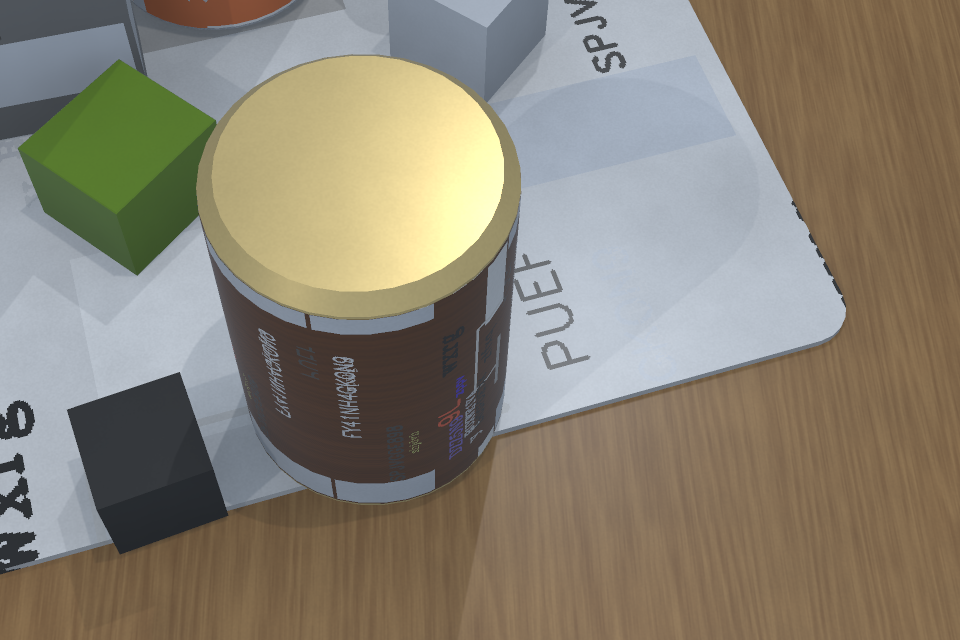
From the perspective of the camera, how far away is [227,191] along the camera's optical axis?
0.318 m

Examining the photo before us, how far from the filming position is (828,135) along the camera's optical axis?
473mm

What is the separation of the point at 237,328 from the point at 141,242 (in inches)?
3.93

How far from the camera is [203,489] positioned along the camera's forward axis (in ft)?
1.237

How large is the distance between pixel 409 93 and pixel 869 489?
18.0 cm

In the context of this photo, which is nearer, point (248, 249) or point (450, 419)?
point (248, 249)

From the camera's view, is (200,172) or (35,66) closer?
(200,172)

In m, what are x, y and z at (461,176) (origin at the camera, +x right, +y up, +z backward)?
(-0.004, 0.032, -0.322)

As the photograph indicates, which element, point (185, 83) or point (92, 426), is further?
point (185, 83)

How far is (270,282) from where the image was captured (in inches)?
12.14

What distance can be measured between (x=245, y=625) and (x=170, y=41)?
207mm

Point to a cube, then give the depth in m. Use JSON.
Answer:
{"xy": [147, 463], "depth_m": 0.370}

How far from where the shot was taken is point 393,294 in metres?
0.307

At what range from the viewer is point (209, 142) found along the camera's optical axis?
12.93 inches

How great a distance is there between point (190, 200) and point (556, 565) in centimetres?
15.8

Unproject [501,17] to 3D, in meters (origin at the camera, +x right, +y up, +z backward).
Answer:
(0.007, 0.094, -0.445)

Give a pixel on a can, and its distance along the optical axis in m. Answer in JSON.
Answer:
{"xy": [365, 270], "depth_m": 0.308}

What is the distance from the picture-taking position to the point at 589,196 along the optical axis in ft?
1.492

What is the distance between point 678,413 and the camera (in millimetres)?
419
